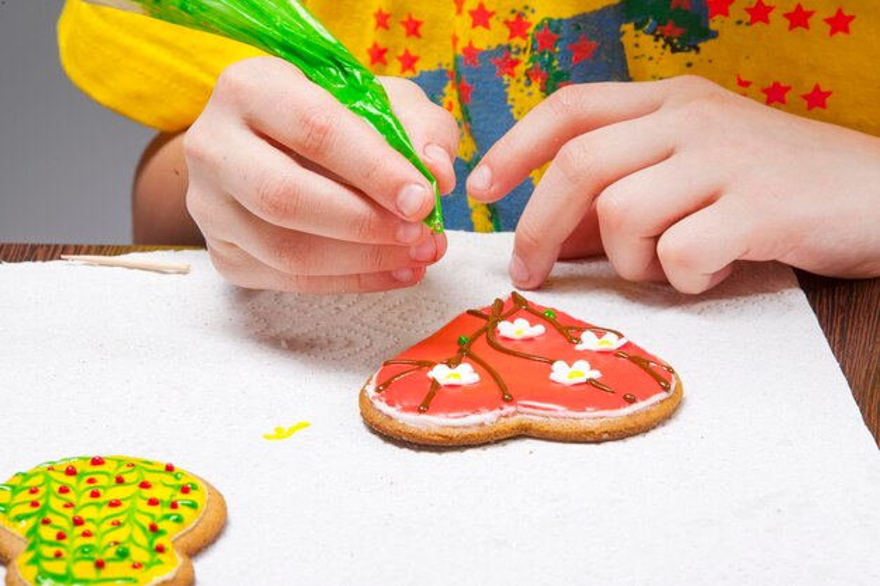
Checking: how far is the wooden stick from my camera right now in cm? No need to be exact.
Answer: 65
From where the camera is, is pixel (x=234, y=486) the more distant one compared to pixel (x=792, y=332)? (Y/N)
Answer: N
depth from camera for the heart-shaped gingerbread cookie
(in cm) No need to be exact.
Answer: 53
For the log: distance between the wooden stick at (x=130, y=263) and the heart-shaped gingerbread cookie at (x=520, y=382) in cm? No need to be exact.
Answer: 19
